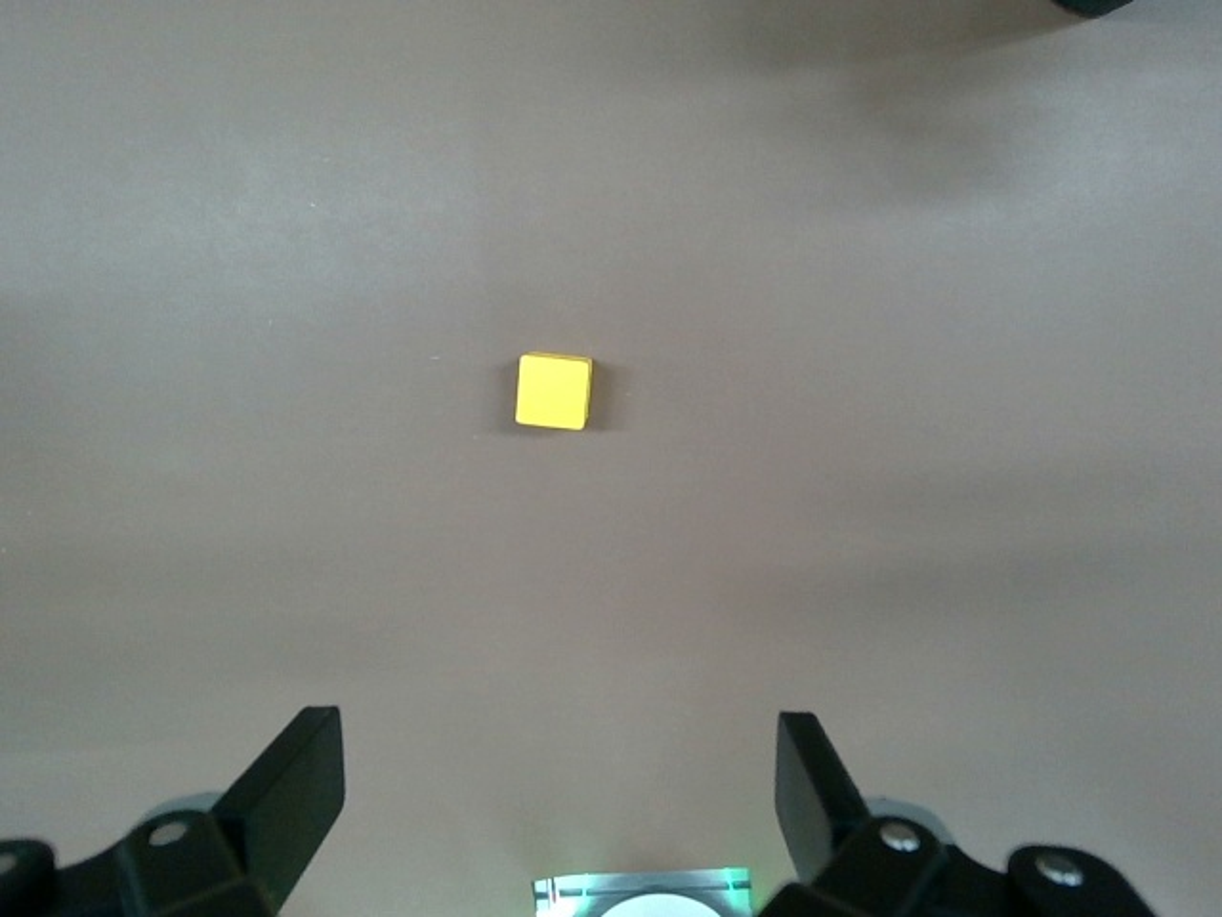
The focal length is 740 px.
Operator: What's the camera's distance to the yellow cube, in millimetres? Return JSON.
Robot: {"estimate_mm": 524}
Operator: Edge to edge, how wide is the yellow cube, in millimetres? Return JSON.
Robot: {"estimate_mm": 51}
